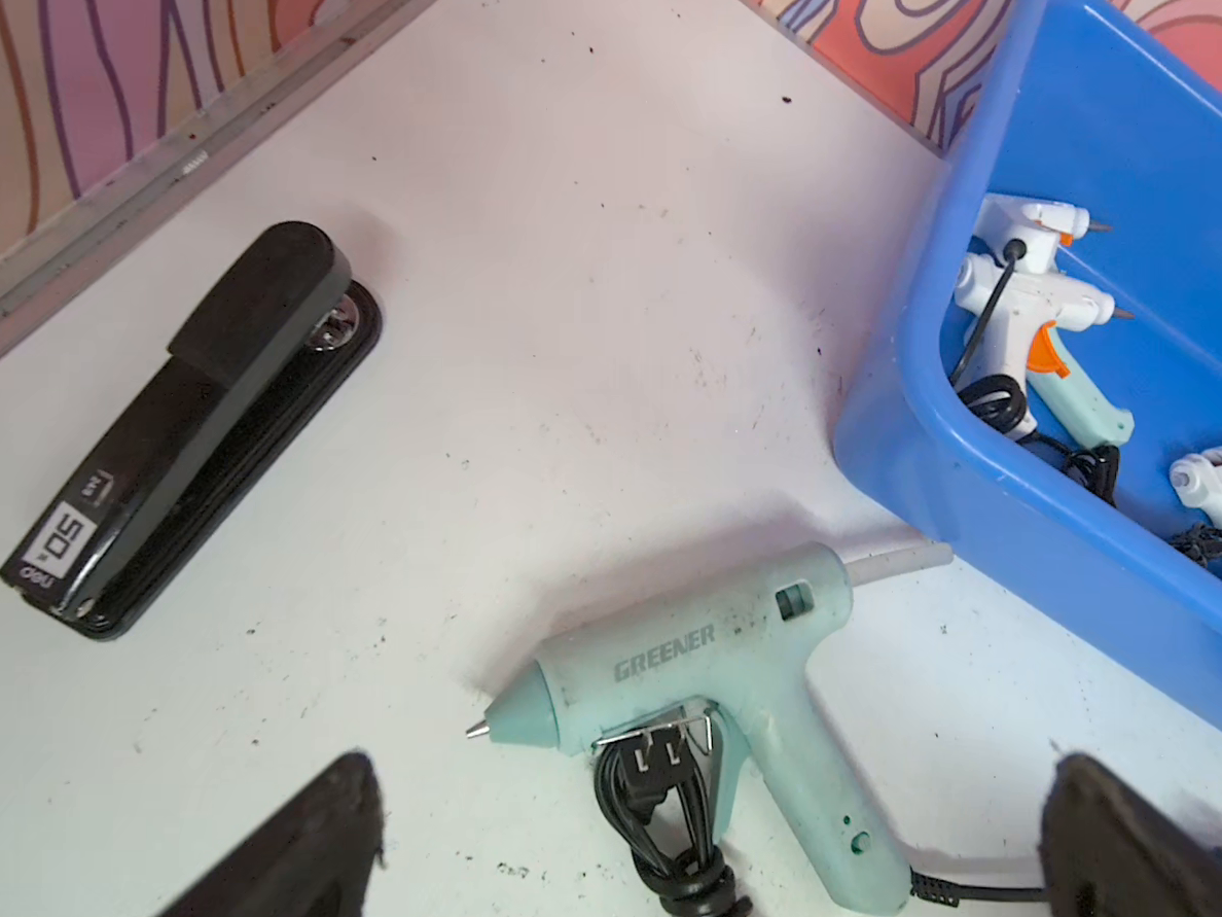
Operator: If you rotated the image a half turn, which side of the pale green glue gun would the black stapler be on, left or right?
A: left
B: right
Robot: B: right
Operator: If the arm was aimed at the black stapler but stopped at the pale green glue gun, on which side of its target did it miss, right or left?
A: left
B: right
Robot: B: right
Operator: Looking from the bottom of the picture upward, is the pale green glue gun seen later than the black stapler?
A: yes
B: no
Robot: B: no
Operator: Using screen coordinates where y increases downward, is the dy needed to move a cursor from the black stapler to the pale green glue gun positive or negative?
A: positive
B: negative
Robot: A: positive
